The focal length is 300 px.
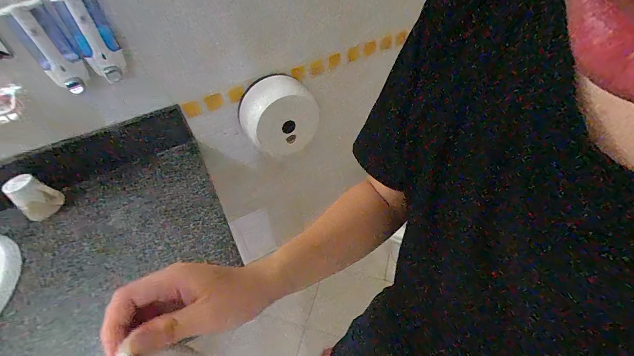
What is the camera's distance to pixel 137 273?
653 mm

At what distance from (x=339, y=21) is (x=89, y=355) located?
3.134 ft

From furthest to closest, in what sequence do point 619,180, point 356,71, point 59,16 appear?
point 356,71
point 59,16
point 619,180

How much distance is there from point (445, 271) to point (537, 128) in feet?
0.608

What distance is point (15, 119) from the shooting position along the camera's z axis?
63.8cm

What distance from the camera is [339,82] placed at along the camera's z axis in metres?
0.999

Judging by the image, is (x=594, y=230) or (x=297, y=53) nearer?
(x=594, y=230)

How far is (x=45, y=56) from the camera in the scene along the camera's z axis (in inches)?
24.49

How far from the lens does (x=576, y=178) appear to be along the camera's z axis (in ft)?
0.968

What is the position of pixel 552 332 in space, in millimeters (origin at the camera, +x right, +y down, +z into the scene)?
(229, 150, 291)

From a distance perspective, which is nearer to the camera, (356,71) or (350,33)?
(350,33)

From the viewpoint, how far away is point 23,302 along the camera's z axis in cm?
62.4

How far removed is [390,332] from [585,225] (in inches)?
9.13

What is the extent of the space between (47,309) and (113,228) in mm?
194

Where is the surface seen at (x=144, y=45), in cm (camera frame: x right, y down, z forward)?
(-45.6, -35.0, 79.5)

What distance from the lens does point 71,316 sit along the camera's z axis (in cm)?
59.2

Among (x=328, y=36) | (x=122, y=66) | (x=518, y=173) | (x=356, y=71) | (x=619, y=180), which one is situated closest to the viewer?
(x=619, y=180)

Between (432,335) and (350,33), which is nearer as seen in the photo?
(432,335)

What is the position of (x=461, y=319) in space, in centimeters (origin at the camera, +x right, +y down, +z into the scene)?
(16.4, 16.0, 34.0)

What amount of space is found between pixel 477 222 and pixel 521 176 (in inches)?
2.68

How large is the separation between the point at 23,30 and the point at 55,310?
0.551m

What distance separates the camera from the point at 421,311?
0.358 metres

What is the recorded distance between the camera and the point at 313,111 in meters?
1.008
